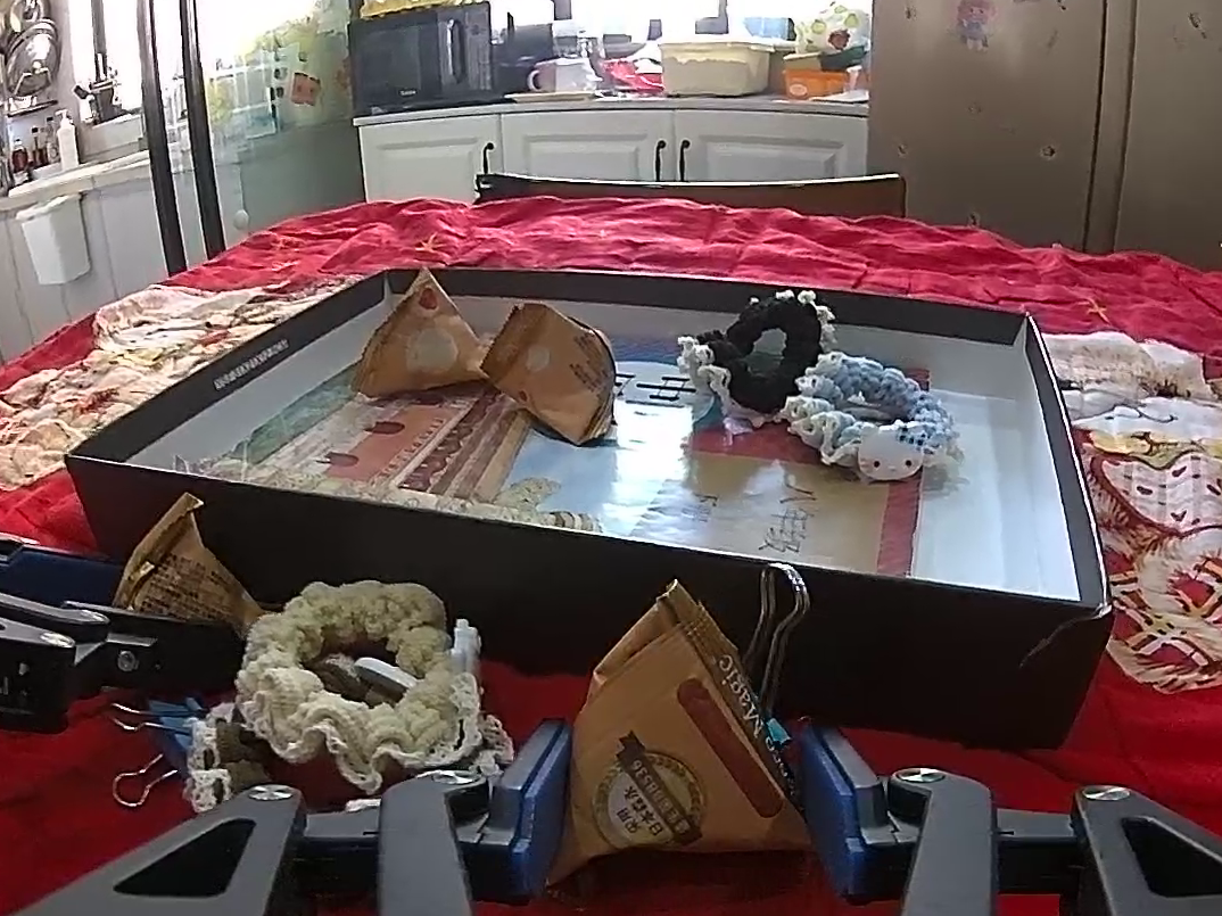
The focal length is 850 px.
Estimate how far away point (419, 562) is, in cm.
20.4
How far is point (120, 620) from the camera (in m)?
0.167
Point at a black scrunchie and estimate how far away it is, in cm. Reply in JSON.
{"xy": [754, 389], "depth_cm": 30.8}
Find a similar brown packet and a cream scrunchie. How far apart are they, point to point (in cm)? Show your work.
Similar brown packet: at (673, 759), depth ≈ 12.9 cm
Cream scrunchie: at (287, 708), depth ≈ 16.4 cm
Gap in the image plane ≈ 8.3 cm
Depth gap = 16.4 − 12.9 = 3.5 cm
Straight-line distance = √(gap in the image plane² + depth gap²) = √(8.3² + 3.5²) = 9.0 cm
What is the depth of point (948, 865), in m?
0.075
